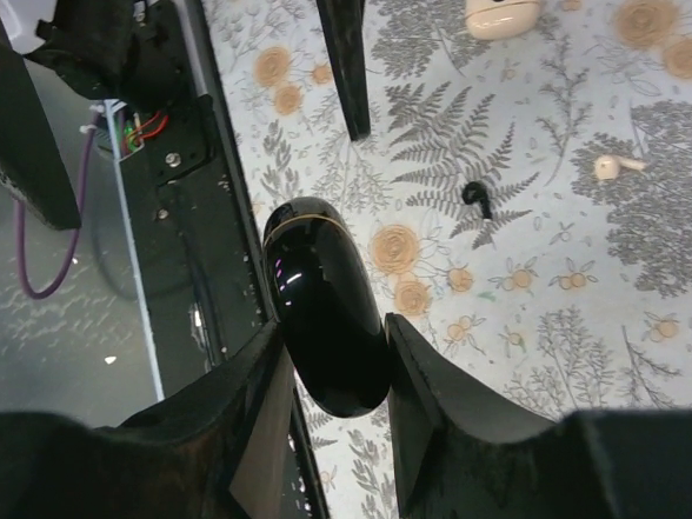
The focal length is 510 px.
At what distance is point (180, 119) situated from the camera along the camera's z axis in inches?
19.76

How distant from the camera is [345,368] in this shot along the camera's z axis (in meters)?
0.114

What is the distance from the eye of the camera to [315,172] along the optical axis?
0.442 meters

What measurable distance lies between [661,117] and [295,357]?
34.1 centimetres

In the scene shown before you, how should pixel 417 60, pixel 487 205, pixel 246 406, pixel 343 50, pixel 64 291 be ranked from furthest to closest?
pixel 64 291 > pixel 417 60 > pixel 487 205 > pixel 343 50 > pixel 246 406

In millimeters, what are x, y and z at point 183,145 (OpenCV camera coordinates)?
(-160, -112, 497)

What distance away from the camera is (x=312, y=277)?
0.356ft

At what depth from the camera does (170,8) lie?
52.8cm

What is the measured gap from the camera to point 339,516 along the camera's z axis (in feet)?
1.286

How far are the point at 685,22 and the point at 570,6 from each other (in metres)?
0.077

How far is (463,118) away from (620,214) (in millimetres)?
135

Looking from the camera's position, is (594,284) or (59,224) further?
(594,284)

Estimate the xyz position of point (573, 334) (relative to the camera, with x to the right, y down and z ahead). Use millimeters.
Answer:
(155, 51, 346)

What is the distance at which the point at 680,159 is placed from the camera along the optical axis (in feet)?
1.098

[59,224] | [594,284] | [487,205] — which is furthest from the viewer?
[487,205]

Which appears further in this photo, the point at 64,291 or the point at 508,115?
the point at 64,291

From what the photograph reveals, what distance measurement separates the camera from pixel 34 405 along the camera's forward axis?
537 mm

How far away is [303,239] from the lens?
112 mm

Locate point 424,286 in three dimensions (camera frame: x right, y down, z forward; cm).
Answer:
(6.0, 2.1, 39.1)

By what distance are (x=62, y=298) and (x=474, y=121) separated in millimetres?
455

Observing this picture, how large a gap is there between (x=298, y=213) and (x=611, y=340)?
29.3cm

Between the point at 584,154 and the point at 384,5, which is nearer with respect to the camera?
the point at 584,154

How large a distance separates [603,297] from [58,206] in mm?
324
